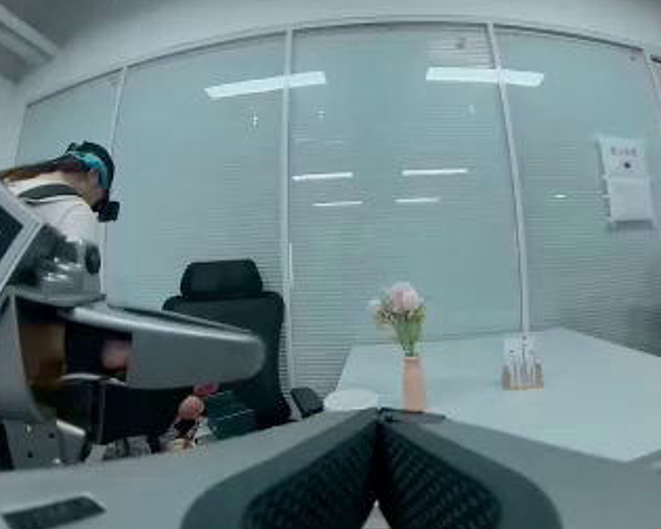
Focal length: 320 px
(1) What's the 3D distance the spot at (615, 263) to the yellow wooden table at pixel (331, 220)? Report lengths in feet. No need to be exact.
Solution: I can't tell, because I don't see any yellow wooden table.
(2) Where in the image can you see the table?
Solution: (628, 401)
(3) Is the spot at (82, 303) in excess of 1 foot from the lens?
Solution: no
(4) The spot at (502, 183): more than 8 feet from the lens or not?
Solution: no
